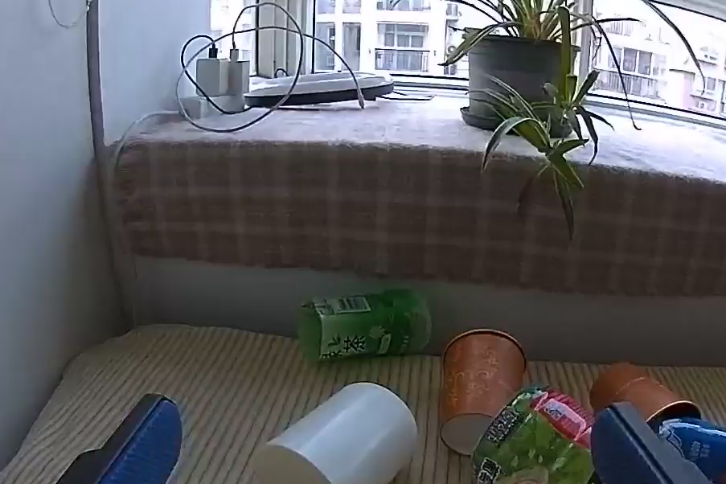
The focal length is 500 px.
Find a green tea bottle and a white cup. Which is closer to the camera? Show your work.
Green tea bottle: pixel (386, 321), depth ~ 44.9 cm
White cup: pixel (332, 463), depth ~ 26.2 cm
Depths: 26.2 < 44.9
Closer: white cup
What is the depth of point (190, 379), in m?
0.415
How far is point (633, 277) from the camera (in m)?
0.464
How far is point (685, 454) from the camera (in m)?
0.270
